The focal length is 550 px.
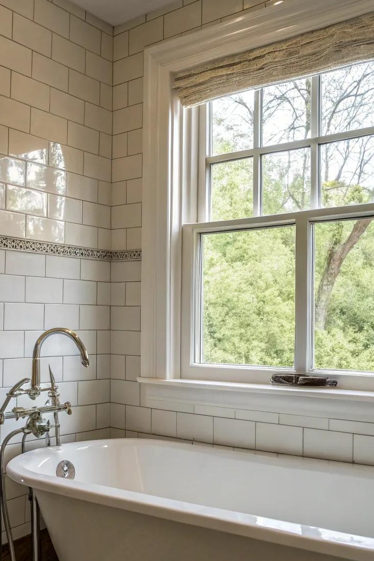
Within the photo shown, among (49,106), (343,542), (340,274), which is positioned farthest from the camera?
(49,106)

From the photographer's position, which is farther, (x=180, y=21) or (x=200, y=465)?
(x=180, y=21)

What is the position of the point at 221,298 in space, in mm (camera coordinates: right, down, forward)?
(173, 91, 2730)

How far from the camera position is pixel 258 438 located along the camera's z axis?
243 centimetres

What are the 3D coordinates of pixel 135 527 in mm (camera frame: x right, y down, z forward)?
(-172, 819, 1790)

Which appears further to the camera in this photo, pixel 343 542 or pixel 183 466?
pixel 183 466

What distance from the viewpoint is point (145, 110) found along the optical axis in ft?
9.64

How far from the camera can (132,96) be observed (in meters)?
3.03

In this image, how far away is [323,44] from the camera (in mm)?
2380

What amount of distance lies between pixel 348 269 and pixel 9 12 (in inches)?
74.6

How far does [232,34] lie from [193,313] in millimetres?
1321

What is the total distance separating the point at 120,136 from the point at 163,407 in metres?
1.47

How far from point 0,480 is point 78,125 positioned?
1.76m

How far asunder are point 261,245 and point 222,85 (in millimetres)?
780

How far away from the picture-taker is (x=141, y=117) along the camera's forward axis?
2977 mm

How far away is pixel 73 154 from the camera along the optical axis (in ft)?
9.43

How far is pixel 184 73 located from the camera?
2.84 metres

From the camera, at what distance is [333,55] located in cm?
236

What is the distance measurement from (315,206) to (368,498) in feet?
4.08

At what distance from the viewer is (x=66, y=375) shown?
2.76 meters

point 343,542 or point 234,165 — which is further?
point 234,165

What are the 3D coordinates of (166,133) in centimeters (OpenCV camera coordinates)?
(-10, -74, 285)

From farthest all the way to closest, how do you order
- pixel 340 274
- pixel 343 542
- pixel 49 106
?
1. pixel 49 106
2. pixel 340 274
3. pixel 343 542
